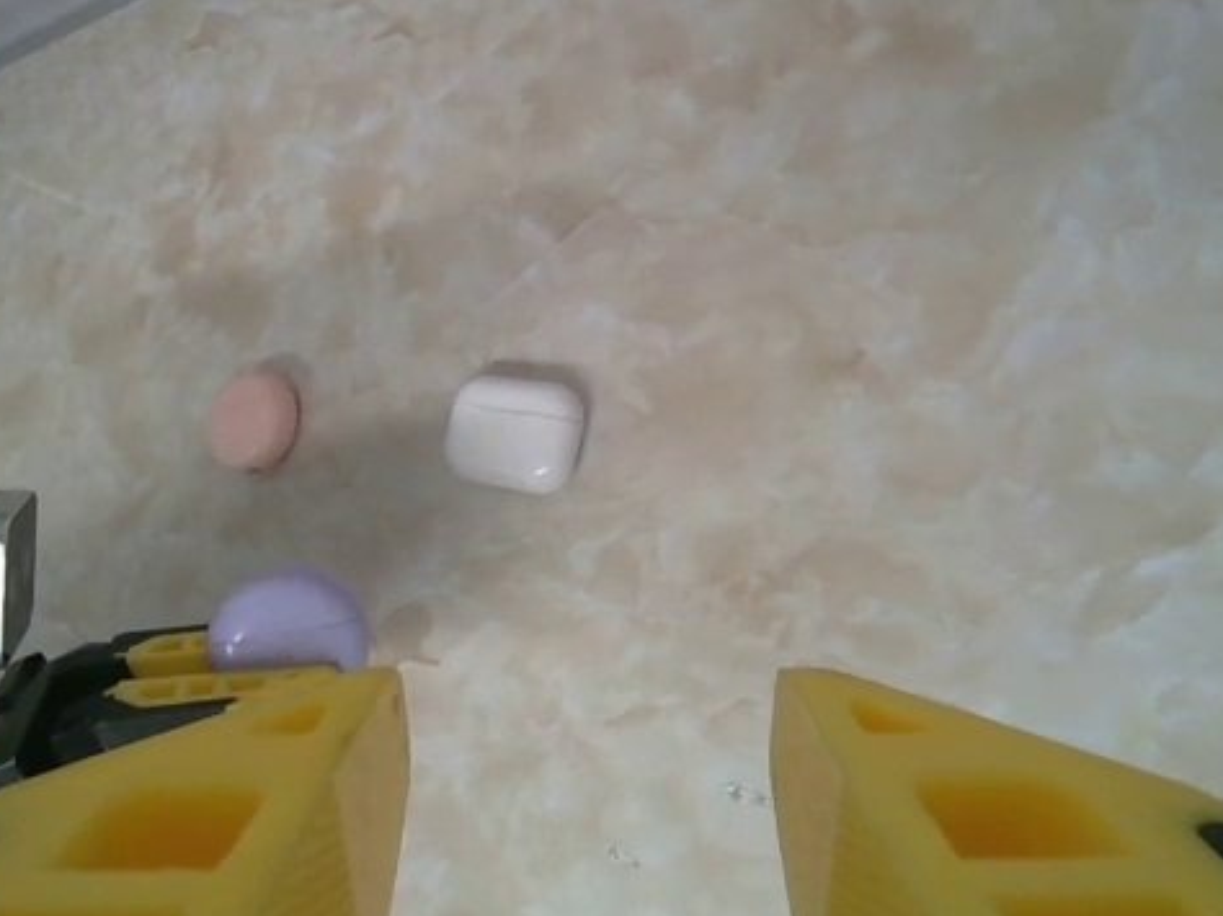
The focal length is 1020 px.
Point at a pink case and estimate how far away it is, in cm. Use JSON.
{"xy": [254, 419], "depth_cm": 48.2}
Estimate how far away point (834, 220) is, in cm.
38.7
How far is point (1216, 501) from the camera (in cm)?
30.1
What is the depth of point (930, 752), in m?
0.073
